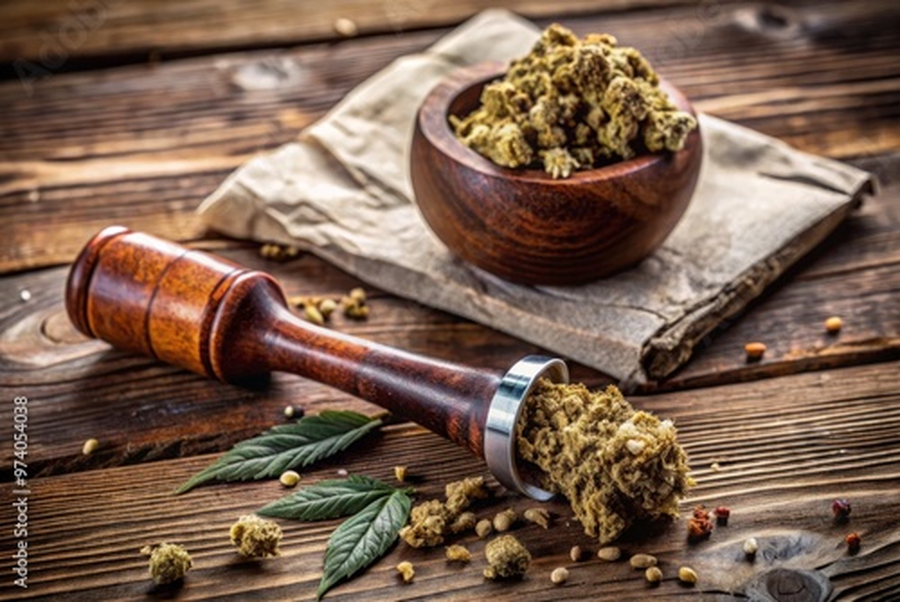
What is the distance between the cannabis bud pile seen at (573, 109) and the wooden bowl seen at (544, 204), measured point to point?
Answer:
around 3.6 centimetres
Is distance camera to the wooden bowl smaller than 80 centimetres? (yes/no)
Answer:
yes
I want to know how far the cannabis bud pile seen at (573, 109) is from the camera.
Answer:
around 58.4 centimetres
